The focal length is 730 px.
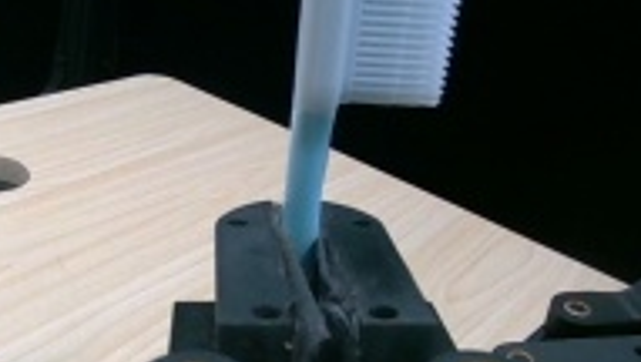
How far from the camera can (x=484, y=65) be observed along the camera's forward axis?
106.8 centimetres

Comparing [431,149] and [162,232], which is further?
[431,149]

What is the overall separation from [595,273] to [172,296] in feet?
0.94

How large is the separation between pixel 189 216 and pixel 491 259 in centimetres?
19.7

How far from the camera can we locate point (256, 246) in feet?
0.32

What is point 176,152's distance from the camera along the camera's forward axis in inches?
20.51

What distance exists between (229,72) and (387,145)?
324 mm

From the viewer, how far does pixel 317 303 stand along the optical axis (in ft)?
0.30

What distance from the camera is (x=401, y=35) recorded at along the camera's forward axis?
0.09 meters

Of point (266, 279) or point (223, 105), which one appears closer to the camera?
point (266, 279)

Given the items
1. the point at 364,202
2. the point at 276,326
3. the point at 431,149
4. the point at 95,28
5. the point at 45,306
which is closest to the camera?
the point at 276,326

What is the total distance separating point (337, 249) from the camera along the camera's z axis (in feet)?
0.32

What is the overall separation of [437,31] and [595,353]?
78 mm

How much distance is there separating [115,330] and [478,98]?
33.01 inches

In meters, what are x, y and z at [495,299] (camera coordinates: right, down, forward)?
(0.101, 0.071, 0.441)

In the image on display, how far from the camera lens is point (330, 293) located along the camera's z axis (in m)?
0.09

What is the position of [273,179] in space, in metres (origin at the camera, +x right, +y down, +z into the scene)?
(-0.034, -0.001, 0.516)

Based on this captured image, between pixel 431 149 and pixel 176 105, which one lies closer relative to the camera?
pixel 176 105

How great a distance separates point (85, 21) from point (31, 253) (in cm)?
110.1

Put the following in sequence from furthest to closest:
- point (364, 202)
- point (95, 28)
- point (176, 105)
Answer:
1. point (95, 28)
2. point (176, 105)
3. point (364, 202)

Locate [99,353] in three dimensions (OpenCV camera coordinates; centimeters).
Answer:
(-10.0, 7.8, 31.6)

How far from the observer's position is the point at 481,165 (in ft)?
3.64

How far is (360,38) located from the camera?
0.09m
